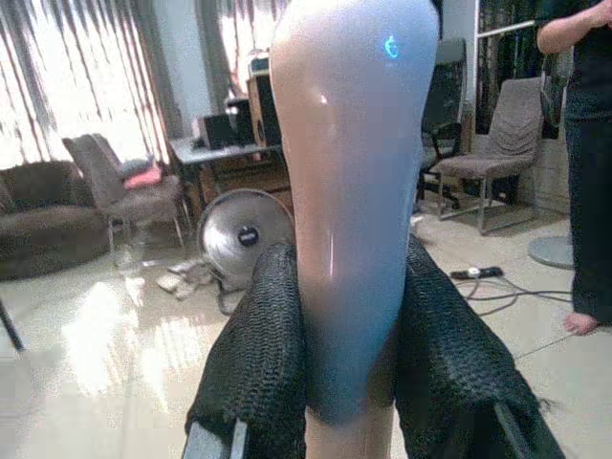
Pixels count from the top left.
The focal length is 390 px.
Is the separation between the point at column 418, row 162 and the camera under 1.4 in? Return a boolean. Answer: false
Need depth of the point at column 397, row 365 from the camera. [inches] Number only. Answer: 2.9
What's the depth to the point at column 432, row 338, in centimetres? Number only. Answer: 6.5
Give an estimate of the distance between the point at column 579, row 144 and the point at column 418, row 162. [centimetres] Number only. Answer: 131.1
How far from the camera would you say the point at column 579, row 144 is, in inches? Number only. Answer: 43.6
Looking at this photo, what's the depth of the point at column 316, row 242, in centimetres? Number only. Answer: 6.4
